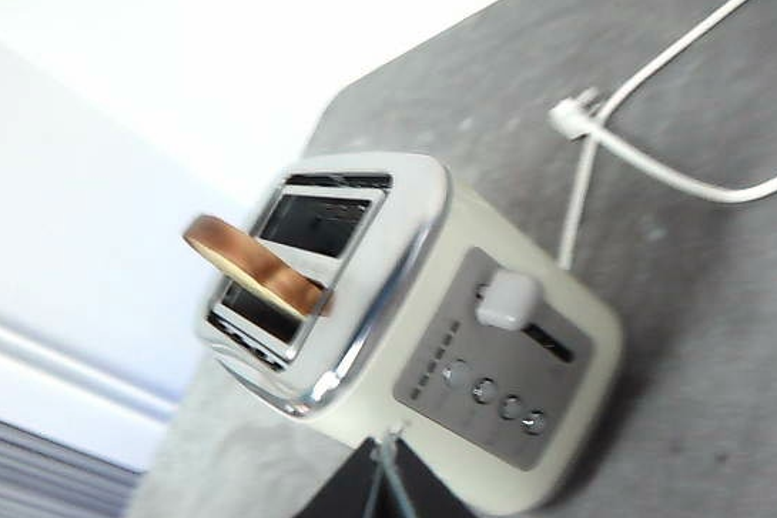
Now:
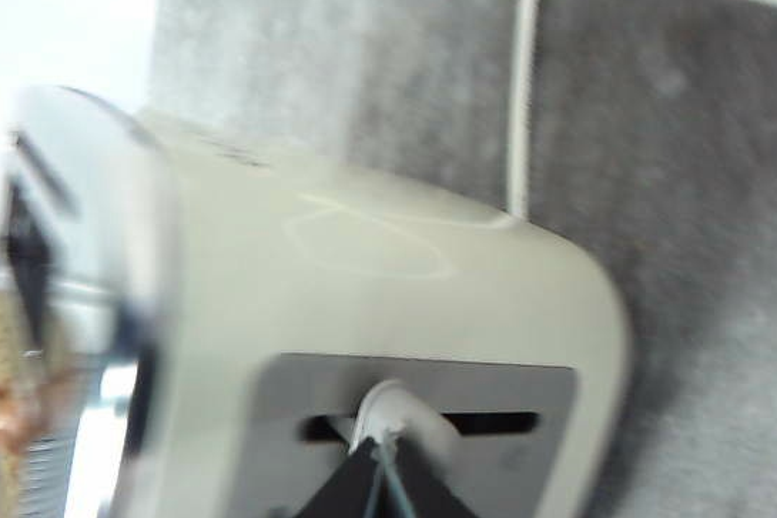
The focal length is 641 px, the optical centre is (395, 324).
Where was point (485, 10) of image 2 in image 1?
[550, 198]
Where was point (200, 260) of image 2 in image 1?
[459, 200]
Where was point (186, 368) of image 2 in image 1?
[445, 237]
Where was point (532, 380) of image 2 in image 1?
[573, 334]
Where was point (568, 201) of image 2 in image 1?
[591, 292]
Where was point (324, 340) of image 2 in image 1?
[494, 254]
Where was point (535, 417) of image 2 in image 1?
[571, 357]
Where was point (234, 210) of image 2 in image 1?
[469, 192]
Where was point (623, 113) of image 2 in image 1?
[628, 248]
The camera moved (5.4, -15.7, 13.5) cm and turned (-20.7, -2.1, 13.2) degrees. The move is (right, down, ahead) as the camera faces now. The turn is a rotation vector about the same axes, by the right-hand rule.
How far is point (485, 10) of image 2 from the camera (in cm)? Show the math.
Same point in image 1: (550, 198)
Lens distortion: small
Without the rotation = (550, 198) rotated by (20.7, 2.1, -13.2) degrees = (535, -118)
Disparity in y = -118 - 10 = -128 px
Pixels from centre = -118 - 324 = -442 px
Depth = (focal length * move down - pixels from centre * move ahead) / disparity = (641 * (-15.7) - (-442) * 13.5) / (-128) = (-10063.7 - (-5967)) / (-128) = -4096.7 / (-128) = 32.0 cm
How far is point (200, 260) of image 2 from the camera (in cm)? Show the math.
Same point in image 1: (459, 200)
Lens distortion: small
Without the rotation = (459, 200) rotated by (20.7, 2.1, -13.2) degrees = (430, -87)
Disparity in y = -87 - 260 = -347 px
Pixels from centre = -87 - 324 = -411 px
Depth = (focal length * move down - pixels from centre * move ahead) / disparity = (641 * (-15.7) - (-411) * 13.5) / (-347) = (-10063.7 - (-5548.5)) / (-347) = -4515.2 / (-347) = 13.0 cm
